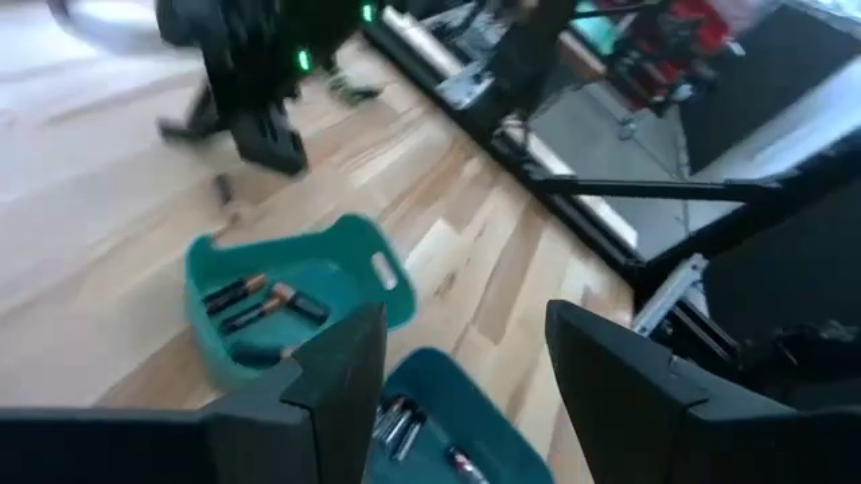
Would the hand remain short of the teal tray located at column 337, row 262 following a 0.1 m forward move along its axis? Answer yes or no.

yes

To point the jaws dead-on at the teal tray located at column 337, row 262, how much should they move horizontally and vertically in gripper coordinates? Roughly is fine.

left by 0.10 m, then down by 0.09 m

